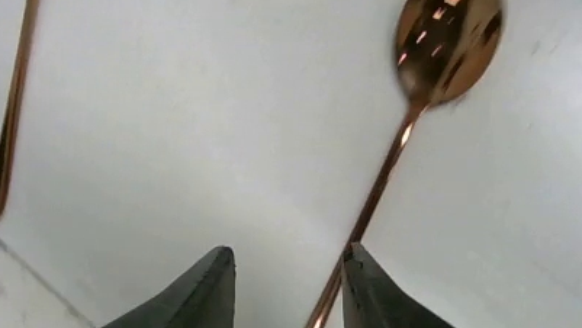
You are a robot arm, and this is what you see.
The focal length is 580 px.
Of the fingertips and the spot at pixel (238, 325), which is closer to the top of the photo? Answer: The fingertips are nearer the top of the photo than the spot at pixel (238, 325).
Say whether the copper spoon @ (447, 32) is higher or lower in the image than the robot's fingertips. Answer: In the image, the copper spoon @ (447, 32) appears higher than the robot's fingertips.
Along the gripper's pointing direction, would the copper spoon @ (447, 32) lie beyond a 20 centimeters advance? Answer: no
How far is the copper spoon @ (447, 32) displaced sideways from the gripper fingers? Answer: Roughly 0.058 meters to the right.
